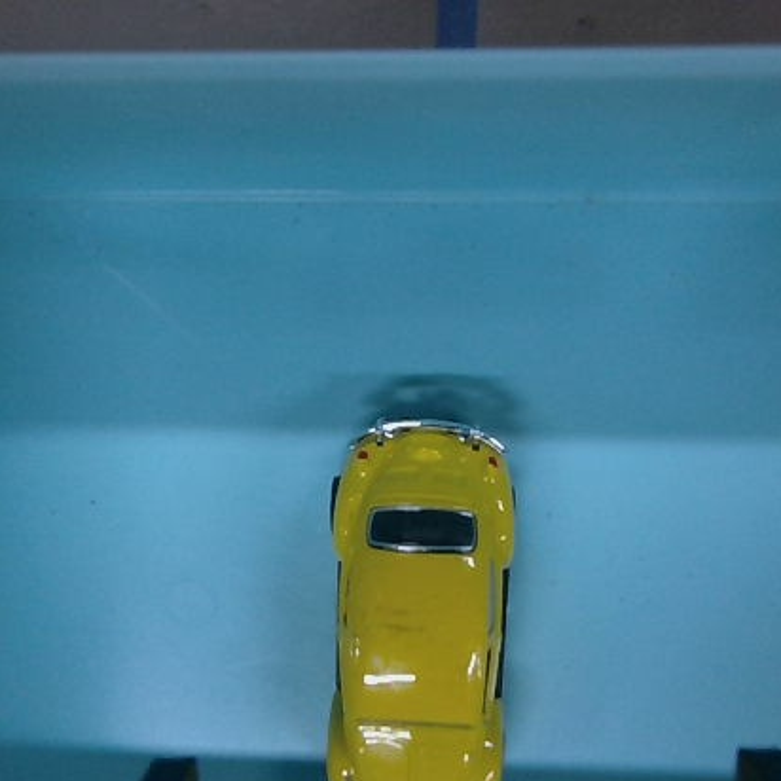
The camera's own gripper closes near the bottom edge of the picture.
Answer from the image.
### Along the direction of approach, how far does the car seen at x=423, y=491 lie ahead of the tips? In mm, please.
54 mm.

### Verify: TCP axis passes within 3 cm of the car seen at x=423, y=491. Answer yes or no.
No.

